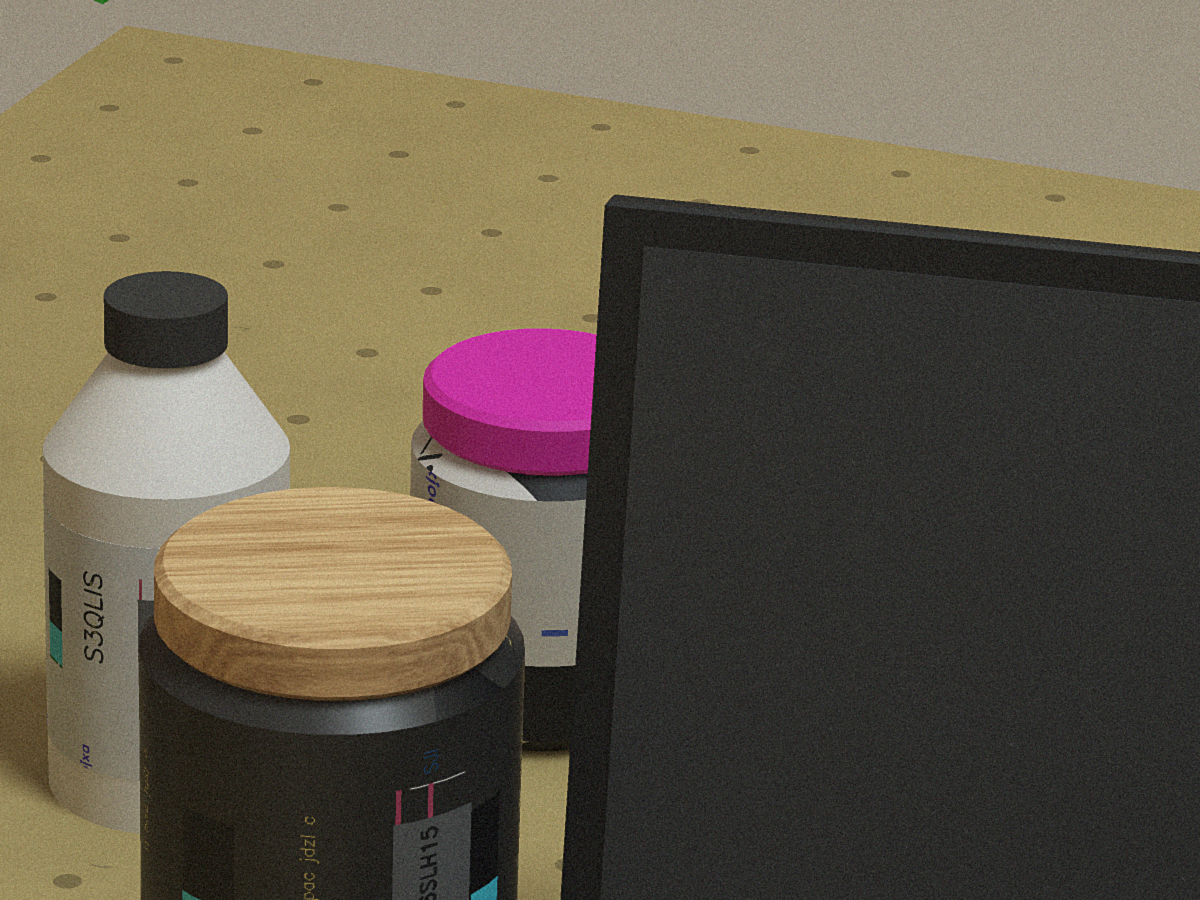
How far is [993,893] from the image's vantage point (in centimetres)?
96.8

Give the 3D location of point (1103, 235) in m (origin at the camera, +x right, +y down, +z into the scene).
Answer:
(0.169, -0.072, 1.502)

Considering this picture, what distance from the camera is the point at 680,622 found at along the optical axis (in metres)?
0.964

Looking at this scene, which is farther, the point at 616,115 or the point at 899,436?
the point at 616,115

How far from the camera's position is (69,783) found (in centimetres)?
111.6

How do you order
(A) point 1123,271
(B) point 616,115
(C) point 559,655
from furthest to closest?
(B) point 616,115
(C) point 559,655
(A) point 1123,271

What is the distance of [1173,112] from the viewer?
3.533m

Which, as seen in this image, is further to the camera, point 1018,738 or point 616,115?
point 616,115

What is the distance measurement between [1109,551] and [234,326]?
20.31 inches

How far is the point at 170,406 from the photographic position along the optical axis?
107.6 centimetres

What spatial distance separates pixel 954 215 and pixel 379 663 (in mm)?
637

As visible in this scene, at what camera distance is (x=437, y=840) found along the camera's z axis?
93.1 cm

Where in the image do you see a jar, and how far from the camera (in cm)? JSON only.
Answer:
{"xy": [330, 704], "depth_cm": 91.5}

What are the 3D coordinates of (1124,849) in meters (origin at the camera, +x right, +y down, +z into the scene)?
(0.113, 0.086, 0.960)

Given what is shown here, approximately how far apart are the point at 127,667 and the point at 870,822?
0.706 feet

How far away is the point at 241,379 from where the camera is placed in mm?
1093

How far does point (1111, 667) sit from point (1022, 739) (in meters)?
0.025

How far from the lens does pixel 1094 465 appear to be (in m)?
0.939
